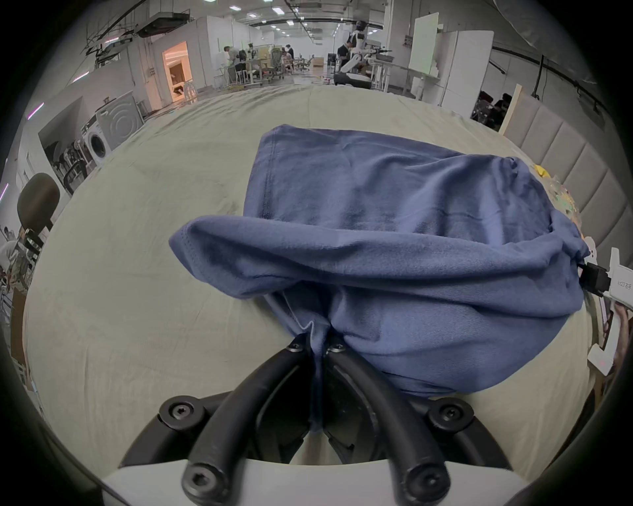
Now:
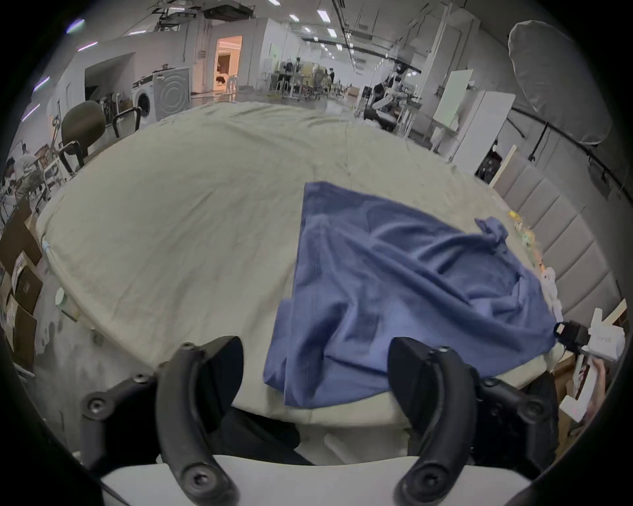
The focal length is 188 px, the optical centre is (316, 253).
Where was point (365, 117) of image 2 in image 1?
[336, 83]
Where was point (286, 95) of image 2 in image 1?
[248, 83]
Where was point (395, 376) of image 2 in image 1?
on the gripper
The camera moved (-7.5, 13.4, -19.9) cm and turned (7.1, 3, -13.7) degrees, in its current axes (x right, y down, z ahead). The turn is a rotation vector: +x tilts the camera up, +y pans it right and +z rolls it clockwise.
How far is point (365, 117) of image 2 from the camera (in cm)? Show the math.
Same point in image 1: (336, 83)
Lens distortion: too large to triangulate
Depth ≈ 307.8 cm
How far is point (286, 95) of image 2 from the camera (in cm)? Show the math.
Same point in image 1: (248, 83)
Lens distortion: too large to triangulate
Depth ≈ 399.6 cm
